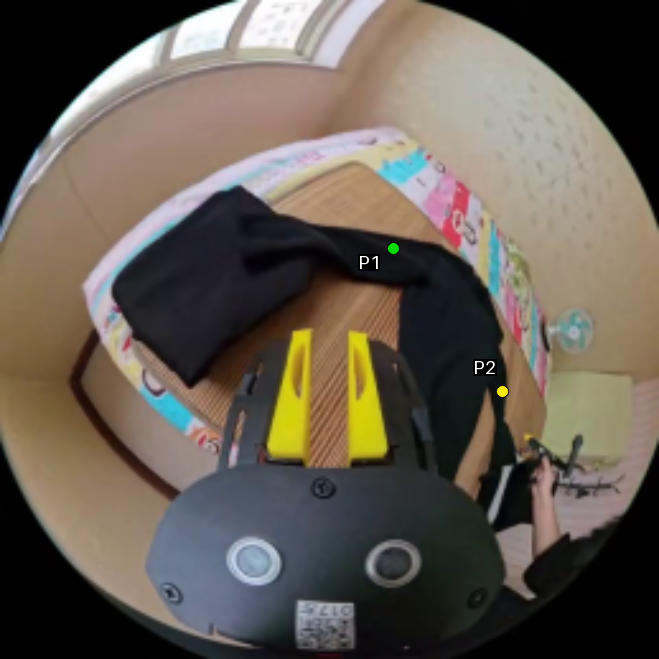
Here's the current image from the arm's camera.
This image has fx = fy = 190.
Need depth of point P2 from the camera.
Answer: 566 mm or so.
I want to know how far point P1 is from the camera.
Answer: That's 450 mm.
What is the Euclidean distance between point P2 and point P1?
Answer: Approximately 686 mm.
